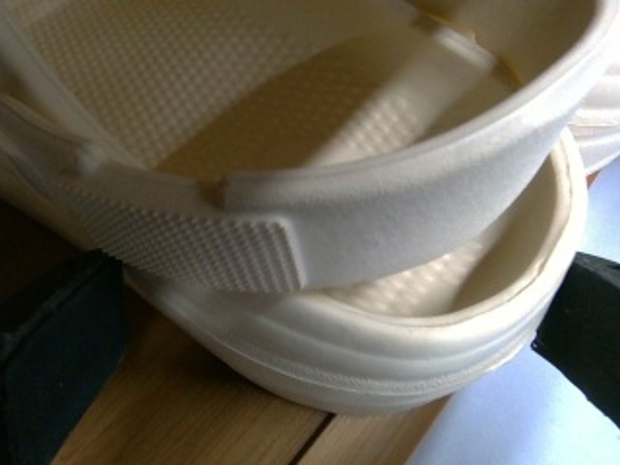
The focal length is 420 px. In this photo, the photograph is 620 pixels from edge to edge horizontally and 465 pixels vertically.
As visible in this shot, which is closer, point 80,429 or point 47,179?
point 47,179

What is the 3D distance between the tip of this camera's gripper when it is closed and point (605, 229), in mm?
97

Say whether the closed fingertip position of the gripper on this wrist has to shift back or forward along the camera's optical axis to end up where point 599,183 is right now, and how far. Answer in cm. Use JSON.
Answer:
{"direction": "forward", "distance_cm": 3.7}

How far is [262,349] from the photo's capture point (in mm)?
73

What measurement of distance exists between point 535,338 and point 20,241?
0.146 metres

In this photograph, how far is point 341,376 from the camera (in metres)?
0.073

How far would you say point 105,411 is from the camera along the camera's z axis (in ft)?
0.356

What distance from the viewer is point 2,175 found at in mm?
95

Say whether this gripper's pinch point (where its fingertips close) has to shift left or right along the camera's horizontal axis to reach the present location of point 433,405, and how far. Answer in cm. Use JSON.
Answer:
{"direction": "right", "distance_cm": 2.8}

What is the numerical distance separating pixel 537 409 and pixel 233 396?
84 mm

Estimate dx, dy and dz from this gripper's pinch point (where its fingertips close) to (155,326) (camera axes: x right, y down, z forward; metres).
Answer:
(-0.049, 0.019, 0.003)

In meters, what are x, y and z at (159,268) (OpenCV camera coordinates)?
(-0.023, 0.006, 0.064)

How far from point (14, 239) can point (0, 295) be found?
19mm

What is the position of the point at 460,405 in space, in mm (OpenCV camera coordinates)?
(41, 48, 117)

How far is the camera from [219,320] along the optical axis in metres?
0.074

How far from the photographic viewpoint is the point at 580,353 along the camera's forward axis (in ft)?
0.256

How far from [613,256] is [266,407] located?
0.119 metres

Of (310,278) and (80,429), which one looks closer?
(310,278)

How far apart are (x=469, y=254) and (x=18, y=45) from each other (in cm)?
8.5

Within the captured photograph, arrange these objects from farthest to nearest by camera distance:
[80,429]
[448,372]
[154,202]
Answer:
[80,429] > [448,372] > [154,202]

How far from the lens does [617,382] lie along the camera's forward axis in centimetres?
7.2

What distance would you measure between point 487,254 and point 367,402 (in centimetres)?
3.6

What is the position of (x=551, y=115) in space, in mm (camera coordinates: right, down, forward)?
(33, -16, 58)

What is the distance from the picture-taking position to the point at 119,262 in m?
0.081

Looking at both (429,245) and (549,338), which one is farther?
(549,338)

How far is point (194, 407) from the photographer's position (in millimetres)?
110

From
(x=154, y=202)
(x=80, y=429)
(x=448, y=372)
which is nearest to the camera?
(x=154, y=202)
